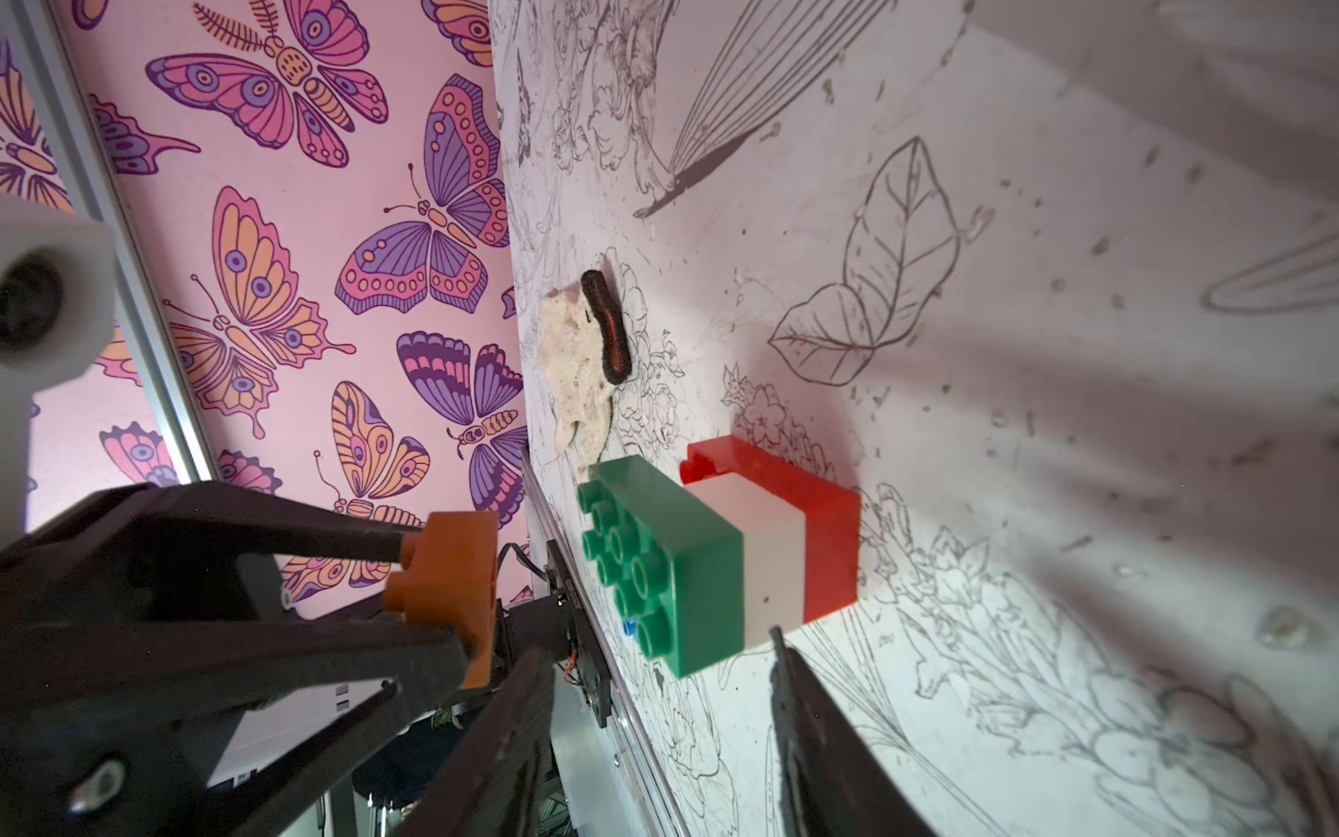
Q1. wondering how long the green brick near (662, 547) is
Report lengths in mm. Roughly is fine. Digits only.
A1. 65

